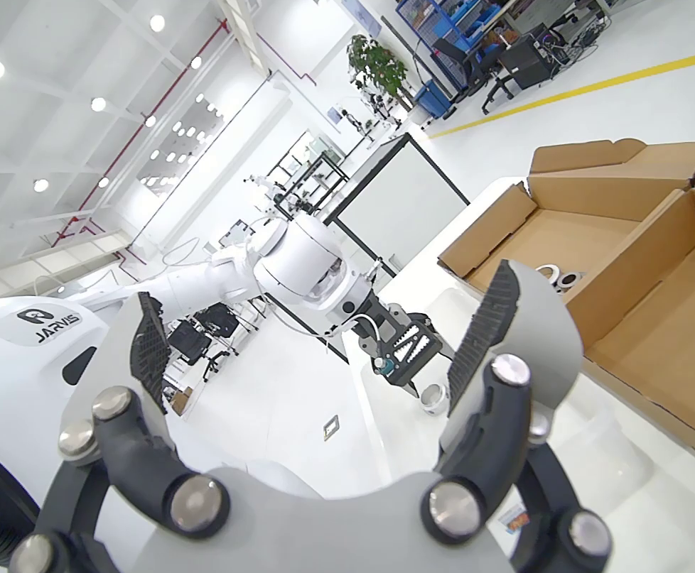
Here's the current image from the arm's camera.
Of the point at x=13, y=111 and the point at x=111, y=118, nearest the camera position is the point at x=13, y=111.
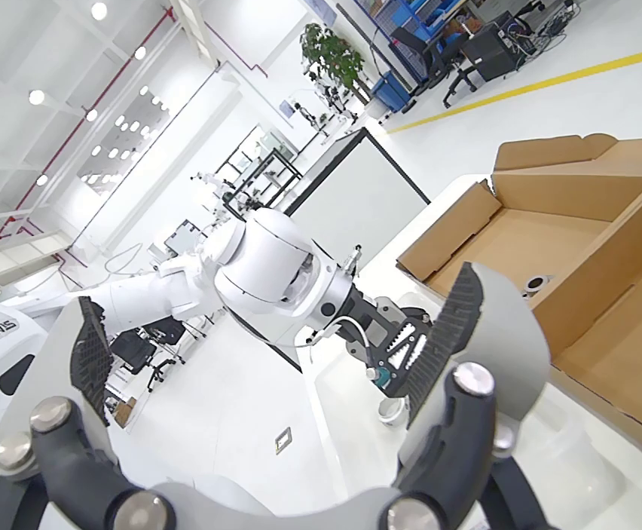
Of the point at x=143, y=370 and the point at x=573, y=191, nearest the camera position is the point at x=573, y=191.
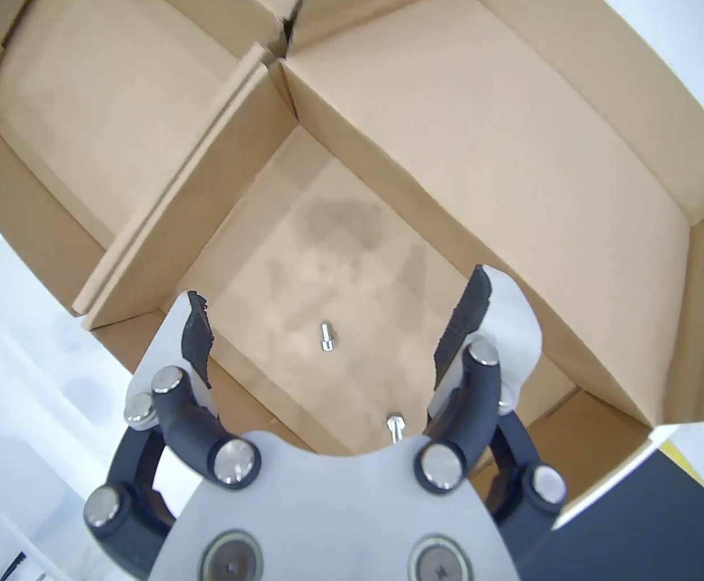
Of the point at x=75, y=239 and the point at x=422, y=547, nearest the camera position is the point at x=422, y=547.
